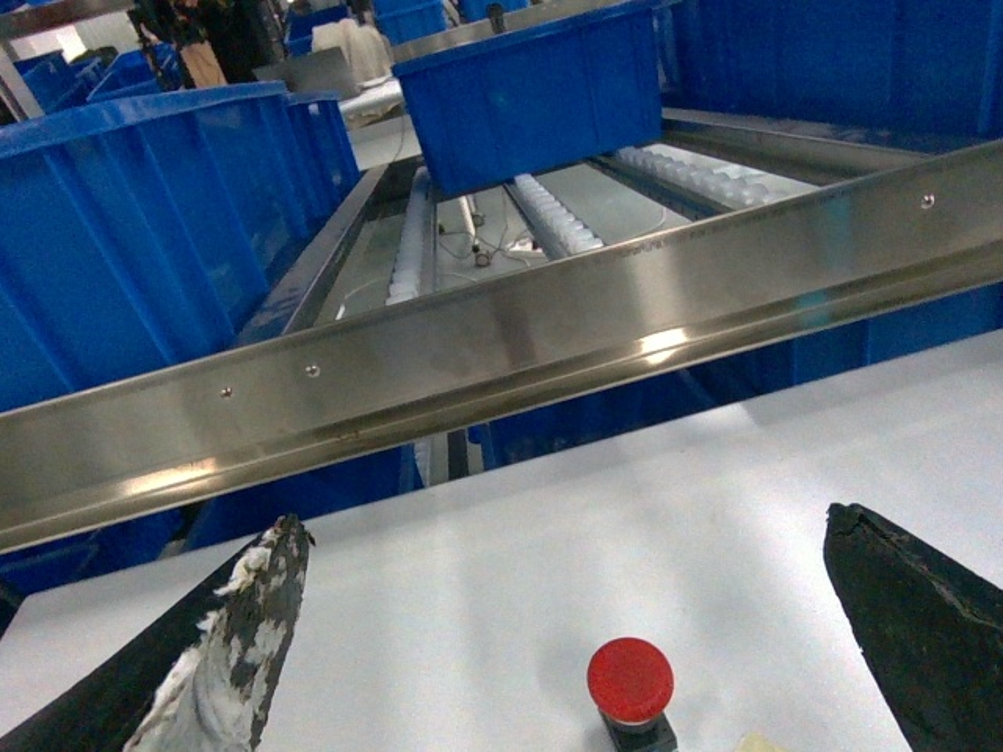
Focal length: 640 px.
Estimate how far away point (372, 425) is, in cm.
43.5
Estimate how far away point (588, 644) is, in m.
0.377
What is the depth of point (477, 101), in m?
0.808
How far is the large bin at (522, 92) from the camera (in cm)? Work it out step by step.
Physical size ≈ 32.3 cm
Edges: (414, 124), (655, 55)
Size in the image = √((655 − 414)² + (124 − 55)²) = 251 px
Distance = focal length × physical size ÷ size in the image = 640 × 32.3 ÷ 251 = 82.4 cm
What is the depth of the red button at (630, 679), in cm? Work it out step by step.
Physical size ≈ 3.6 cm
Edges: (630, 638), (630, 723)
Size in the image = 723 − 638 = 85 px
Distance = focal length × physical size ÷ size in the image = 640 × 3.6 ÷ 85 = 27.1 cm
